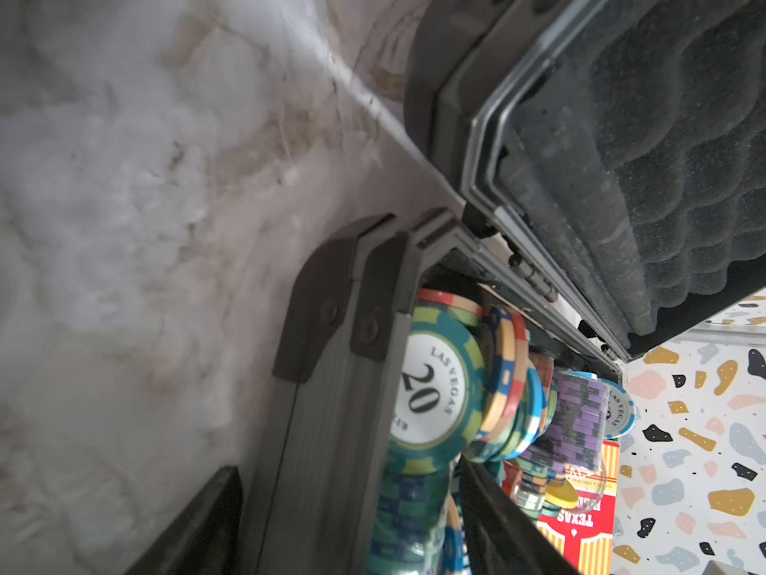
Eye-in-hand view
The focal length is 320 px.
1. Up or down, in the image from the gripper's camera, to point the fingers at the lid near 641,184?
up
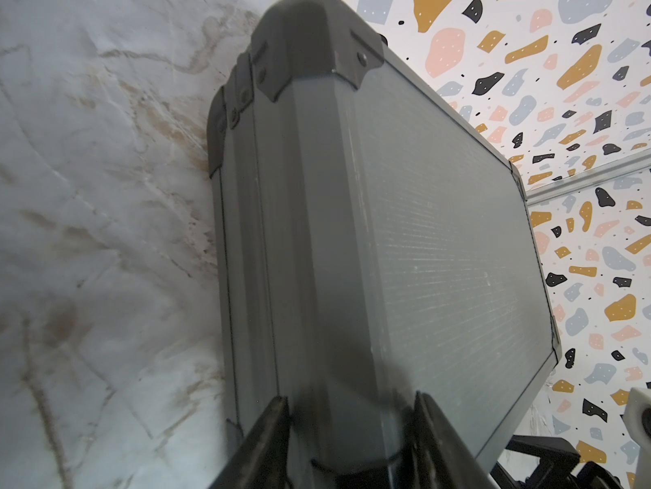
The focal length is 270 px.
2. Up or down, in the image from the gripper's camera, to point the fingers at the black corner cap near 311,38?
up
